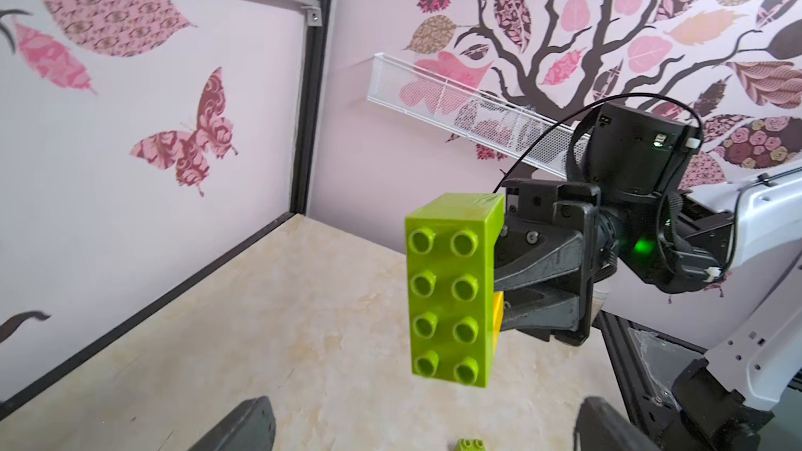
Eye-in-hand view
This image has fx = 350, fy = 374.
The long green body brick near (454, 227) within 3 cm of the fingers' ends? True or false?
Answer:
False.
